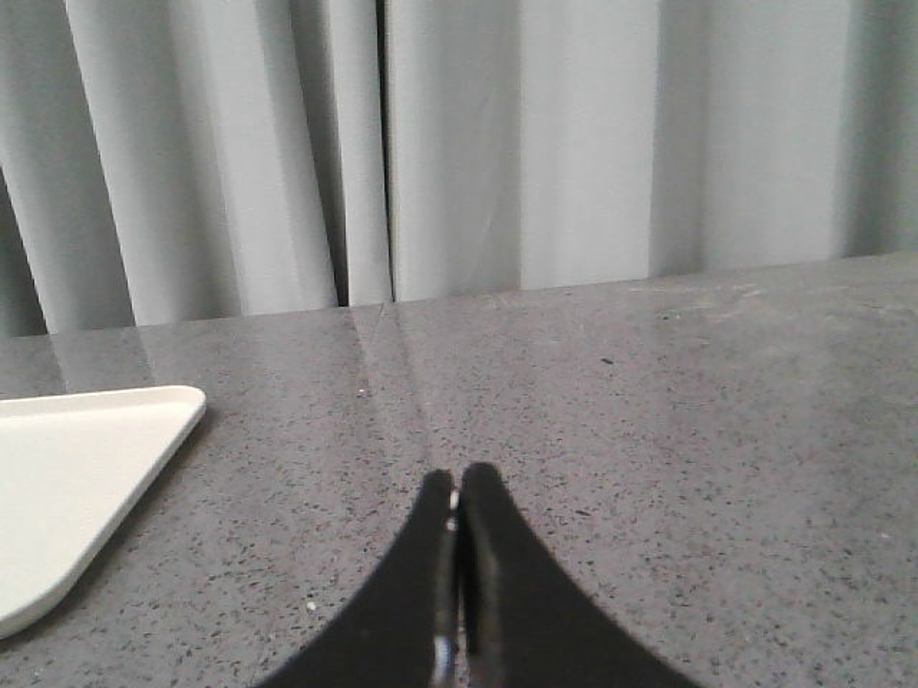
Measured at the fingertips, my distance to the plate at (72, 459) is 36 centimeters.
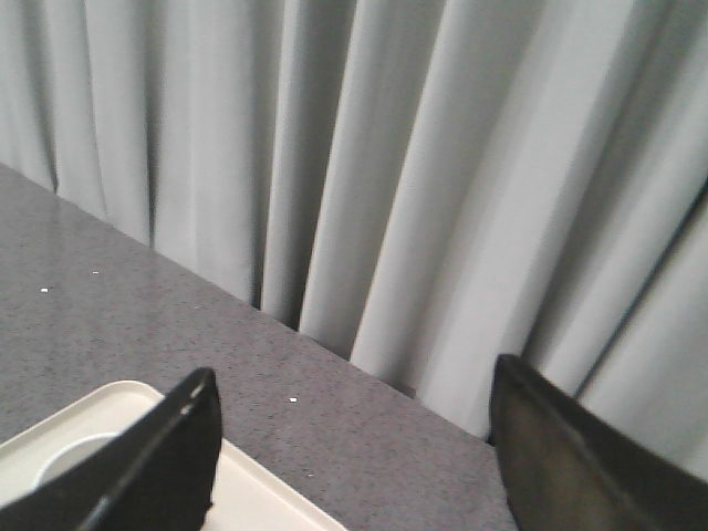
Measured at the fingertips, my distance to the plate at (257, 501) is 43 centimeters.
